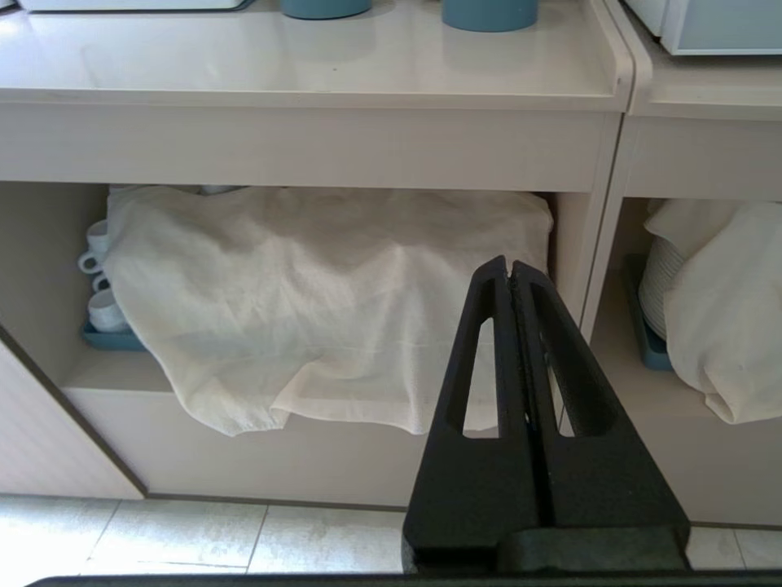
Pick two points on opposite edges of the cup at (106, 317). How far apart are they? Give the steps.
Real span ~ 6.9 cm
Endpoints: (95, 294), (113, 331)
Apparent span = sqrt((113 - 95)**2 + (331 - 294)**2) = 41 px
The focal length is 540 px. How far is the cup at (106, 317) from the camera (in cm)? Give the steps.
Distance from the camera = focal length * real span / apparent span = 540 * 6.9 / 41 = 90.9 cm
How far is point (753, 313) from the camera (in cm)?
77.1
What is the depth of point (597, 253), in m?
0.614
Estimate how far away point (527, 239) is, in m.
0.815
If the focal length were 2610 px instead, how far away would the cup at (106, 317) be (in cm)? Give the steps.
Distance from the camera = focal length * real span / apparent span = 2610 * 6.9 / 41 = 439.2 cm
